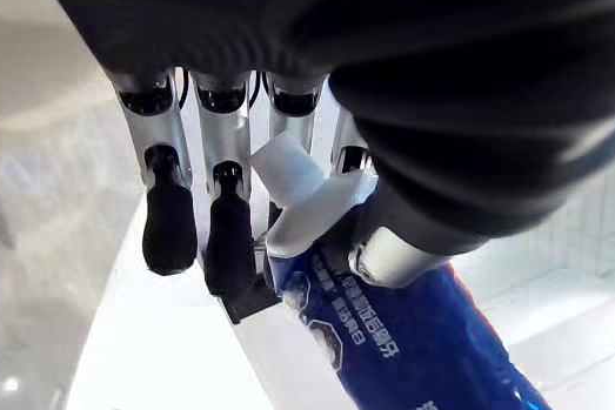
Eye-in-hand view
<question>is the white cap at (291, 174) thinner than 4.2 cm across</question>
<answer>yep</answer>
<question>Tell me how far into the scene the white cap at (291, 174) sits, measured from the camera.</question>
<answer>It's 0.11 m away.</answer>
